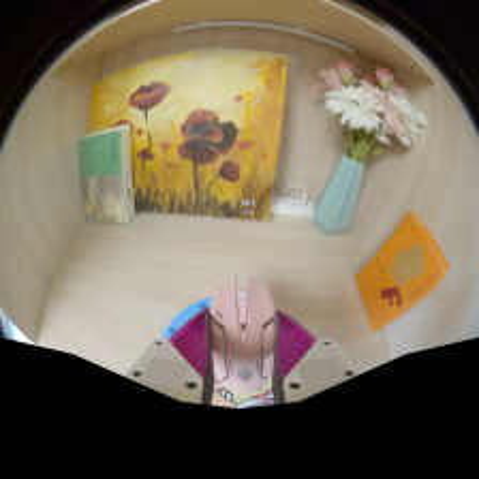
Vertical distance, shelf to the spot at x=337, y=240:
0 mm
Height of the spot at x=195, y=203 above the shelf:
40 mm
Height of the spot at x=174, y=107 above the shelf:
253 mm
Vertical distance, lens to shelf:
284 mm
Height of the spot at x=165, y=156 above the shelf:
145 mm
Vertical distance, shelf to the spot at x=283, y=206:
21 mm
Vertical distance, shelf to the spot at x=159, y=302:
0 mm
